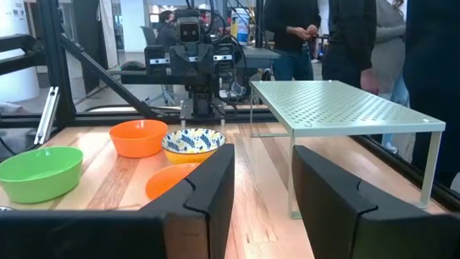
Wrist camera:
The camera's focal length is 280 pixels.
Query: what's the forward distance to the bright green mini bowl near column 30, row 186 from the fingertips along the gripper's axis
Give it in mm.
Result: 229
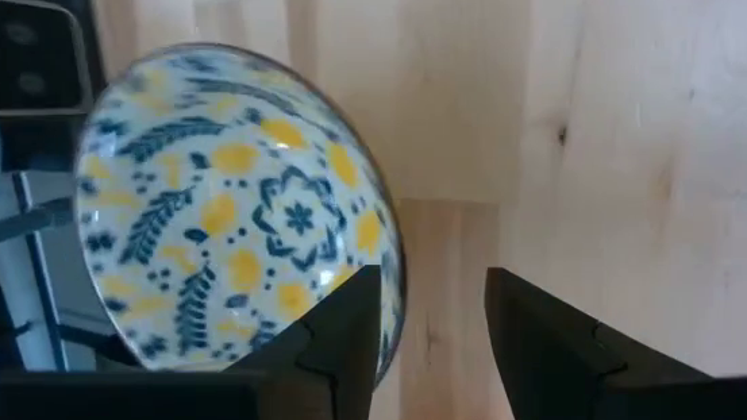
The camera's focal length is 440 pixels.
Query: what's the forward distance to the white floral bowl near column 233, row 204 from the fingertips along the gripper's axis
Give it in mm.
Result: 57
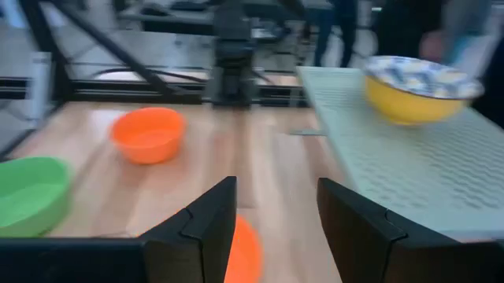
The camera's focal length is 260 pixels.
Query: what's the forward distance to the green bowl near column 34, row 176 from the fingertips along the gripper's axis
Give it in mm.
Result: 220
